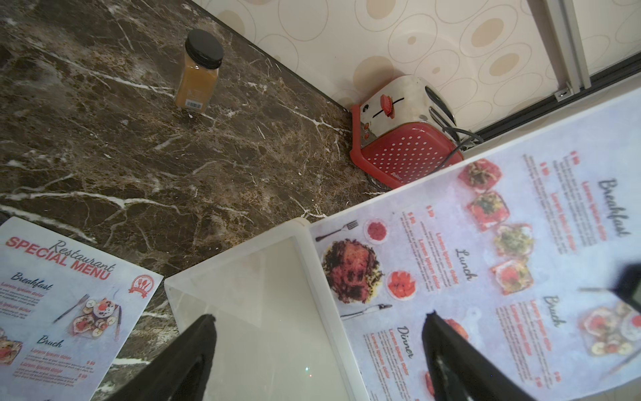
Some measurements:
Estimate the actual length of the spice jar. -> 10.3 cm
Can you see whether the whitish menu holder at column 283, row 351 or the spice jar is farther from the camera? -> The spice jar
